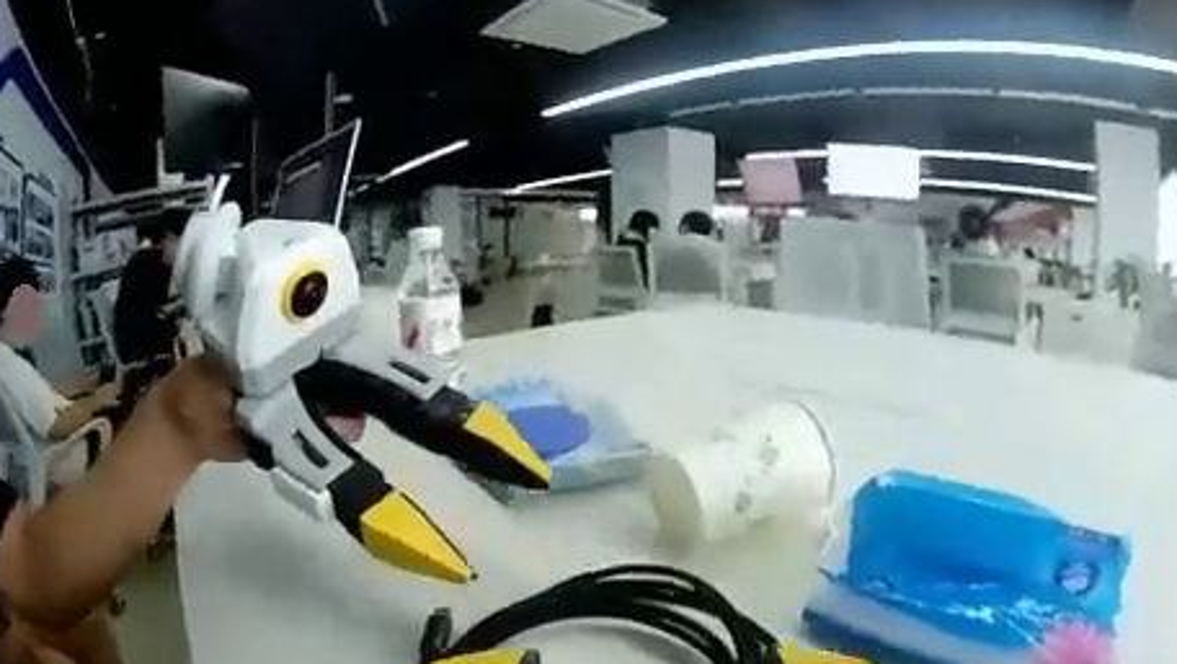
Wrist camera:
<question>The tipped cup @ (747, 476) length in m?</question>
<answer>Around 0.097 meters.</answer>
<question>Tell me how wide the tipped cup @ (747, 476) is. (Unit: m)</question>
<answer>Around 0.051 meters.</answer>
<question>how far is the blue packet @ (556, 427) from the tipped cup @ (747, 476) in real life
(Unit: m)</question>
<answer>Around 0.198 meters.</answer>
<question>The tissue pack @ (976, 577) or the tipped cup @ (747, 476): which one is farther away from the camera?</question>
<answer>The tipped cup.</answer>
